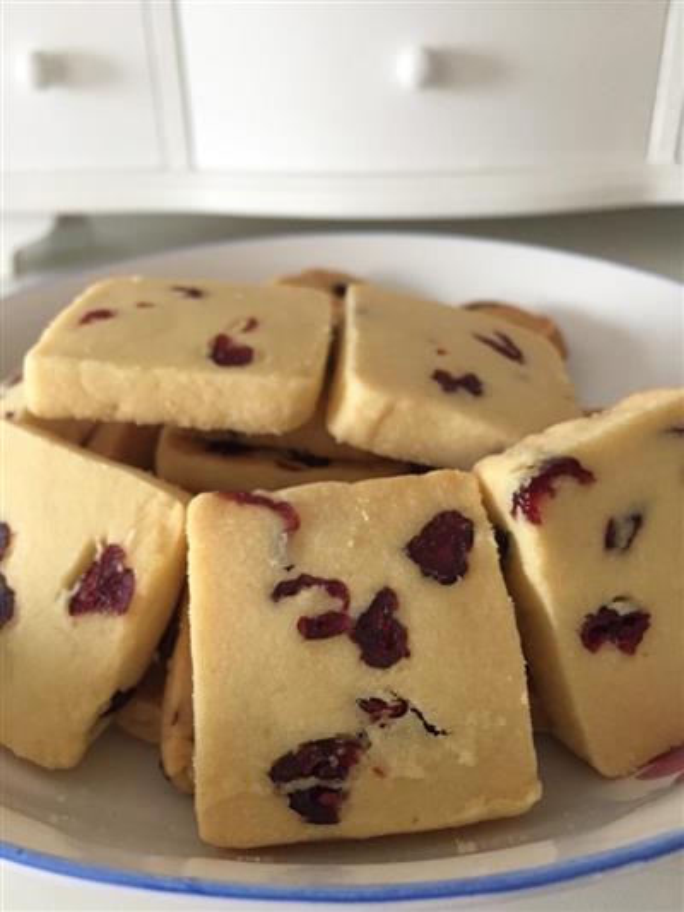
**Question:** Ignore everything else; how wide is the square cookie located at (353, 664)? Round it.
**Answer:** ~0.05 metres

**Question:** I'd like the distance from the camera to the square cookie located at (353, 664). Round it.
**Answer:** ~0.23 metres

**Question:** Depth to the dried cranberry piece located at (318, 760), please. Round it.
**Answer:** ~0.22 metres

